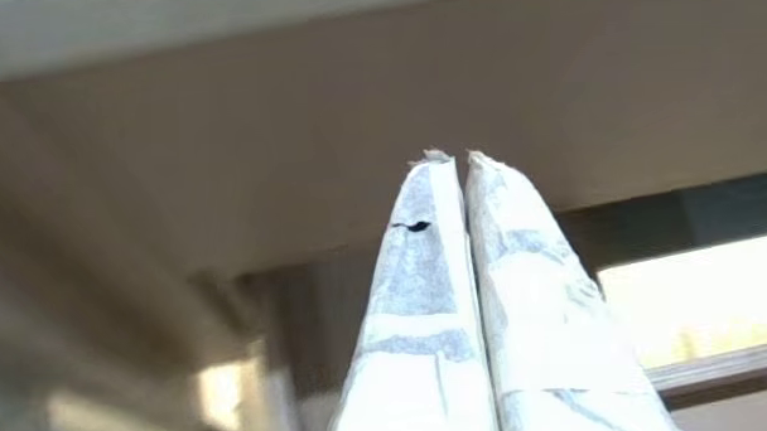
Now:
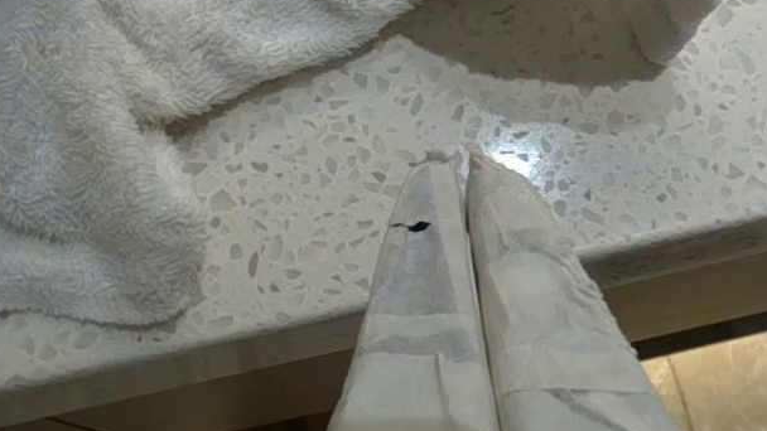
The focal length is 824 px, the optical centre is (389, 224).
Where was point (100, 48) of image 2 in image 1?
out of view
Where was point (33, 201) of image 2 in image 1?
out of view
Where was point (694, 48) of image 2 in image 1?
out of view
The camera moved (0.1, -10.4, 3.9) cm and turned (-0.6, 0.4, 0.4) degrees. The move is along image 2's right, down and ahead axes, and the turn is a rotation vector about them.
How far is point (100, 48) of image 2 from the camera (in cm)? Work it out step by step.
In image 1: out of view, so can't triangulate
Estimated depth ≈ 17.0 cm
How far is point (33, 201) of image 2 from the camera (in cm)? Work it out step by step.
In image 1: out of view, so can't triangulate
Estimated depth ≈ 17.4 cm
